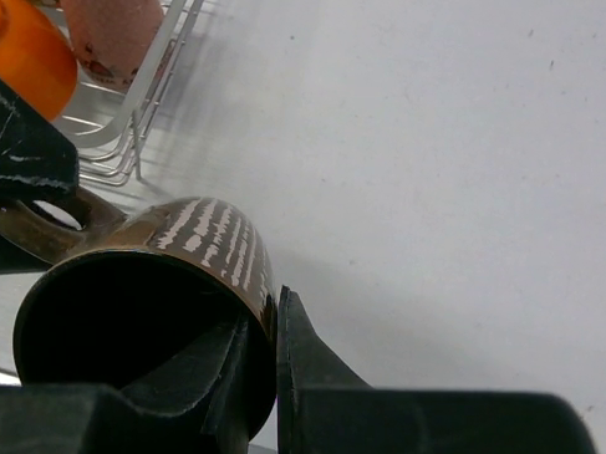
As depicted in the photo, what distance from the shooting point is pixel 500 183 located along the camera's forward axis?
39.7 centimetres

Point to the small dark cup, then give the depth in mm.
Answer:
(176, 284), 163 mm

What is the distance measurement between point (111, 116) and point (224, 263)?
302 millimetres

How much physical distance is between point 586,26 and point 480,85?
0.14 meters

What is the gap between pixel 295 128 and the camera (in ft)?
1.29

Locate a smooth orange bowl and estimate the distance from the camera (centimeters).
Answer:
(1,54), 30.0 centimeters

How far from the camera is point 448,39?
44.5 cm

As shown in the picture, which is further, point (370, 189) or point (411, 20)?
point (411, 20)

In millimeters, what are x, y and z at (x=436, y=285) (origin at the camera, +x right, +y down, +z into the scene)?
(97, 43, 359)

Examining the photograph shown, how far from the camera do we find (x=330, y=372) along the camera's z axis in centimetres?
8.5

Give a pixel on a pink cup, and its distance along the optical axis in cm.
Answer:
(113, 10), 30.0 cm

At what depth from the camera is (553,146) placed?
41.7 cm

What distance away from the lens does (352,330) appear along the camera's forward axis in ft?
1.12

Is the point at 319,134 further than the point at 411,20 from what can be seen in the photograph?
No

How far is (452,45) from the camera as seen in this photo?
443 mm

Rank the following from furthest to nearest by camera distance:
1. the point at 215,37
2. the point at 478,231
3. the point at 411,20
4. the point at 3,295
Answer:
the point at 411,20 > the point at 215,37 > the point at 478,231 > the point at 3,295

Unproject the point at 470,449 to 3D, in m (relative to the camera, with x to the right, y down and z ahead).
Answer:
(0.011, 0.014, 0.031)

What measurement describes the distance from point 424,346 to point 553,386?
9.5 centimetres

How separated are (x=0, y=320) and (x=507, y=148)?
402 millimetres

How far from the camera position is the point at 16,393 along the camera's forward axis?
0.03 meters
